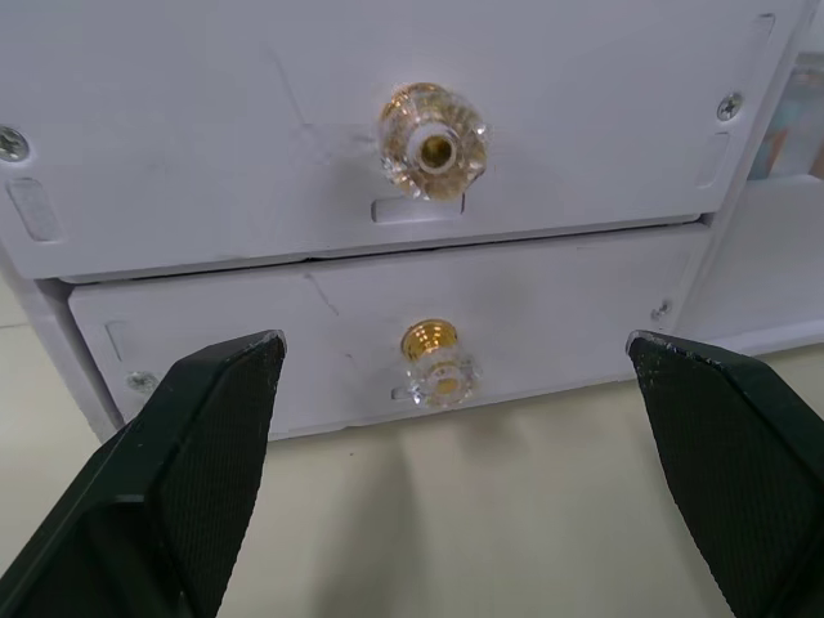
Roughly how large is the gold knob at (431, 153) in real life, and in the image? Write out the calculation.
True span ~ 2.1 cm
Edge pixels: (428, 199), (437, 84)
Span in pixels = sqrt((437 - 428)**2 + (199 - 84)**2) = 115 px
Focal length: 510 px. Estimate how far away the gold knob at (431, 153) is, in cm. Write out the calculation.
Depth = focal length * true span / span in pixels = 510 * 2.1 / 115 = 9.3 cm
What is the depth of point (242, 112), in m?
0.090
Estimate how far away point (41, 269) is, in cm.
9.8
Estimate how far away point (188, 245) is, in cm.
10.1
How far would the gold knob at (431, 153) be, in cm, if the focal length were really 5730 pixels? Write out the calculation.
Depth = focal length * true span / span in pixels = 5730 * 2.1 / 115 = 104.6 cm
